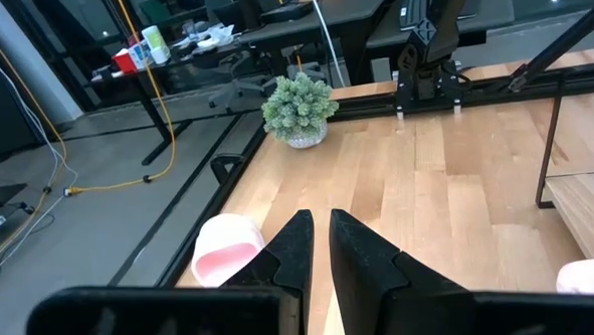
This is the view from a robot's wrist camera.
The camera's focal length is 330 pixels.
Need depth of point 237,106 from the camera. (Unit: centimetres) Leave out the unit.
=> 340.1
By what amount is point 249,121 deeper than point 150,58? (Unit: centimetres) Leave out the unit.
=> 74.4
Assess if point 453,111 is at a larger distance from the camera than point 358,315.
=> yes
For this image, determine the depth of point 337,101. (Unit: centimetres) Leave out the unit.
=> 79.2
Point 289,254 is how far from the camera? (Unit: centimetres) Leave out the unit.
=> 7.2
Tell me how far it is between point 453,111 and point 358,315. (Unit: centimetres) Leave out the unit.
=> 65.6
